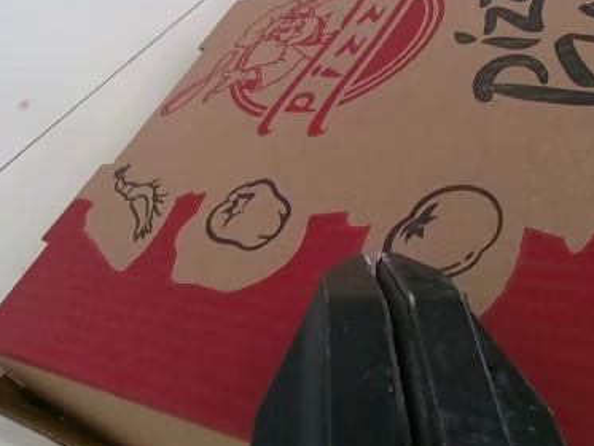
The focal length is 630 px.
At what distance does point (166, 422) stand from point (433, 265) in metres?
0.060

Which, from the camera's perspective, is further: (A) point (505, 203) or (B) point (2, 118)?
(B) point (2, 118)

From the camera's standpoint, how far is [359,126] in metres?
0.146

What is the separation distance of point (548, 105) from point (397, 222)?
39 mm

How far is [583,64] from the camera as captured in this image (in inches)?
5.01

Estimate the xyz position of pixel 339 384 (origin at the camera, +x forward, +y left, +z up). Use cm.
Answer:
(6.4, -0.4, -1.7)

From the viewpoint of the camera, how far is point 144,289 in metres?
0.144

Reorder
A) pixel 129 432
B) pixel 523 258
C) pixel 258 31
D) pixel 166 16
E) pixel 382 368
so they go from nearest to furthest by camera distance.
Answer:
pixel 382 368 < pixel 523 258 < pixel 129 432 < pixel 258 31 < pixel 166 16

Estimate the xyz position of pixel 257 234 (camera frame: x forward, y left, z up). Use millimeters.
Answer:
(137, 9, -2)

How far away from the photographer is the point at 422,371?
0.067 metres

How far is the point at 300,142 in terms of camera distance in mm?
153

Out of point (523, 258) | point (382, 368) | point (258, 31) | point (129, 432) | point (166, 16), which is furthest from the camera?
point (166, 16)

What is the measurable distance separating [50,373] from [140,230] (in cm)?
4.0

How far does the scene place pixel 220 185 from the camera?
15.6 centimetres

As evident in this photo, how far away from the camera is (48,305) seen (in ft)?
0.510

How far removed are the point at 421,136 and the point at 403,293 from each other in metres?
0.061

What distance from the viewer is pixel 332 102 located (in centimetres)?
15.8

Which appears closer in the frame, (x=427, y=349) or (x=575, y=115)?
(x=427, y=349)

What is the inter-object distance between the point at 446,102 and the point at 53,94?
0.606ft

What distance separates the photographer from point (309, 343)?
2.83 inches

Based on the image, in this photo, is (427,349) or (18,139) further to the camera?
(18,139)

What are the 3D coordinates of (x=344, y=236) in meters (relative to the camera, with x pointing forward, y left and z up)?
(0.124, -0.009, -0.003)
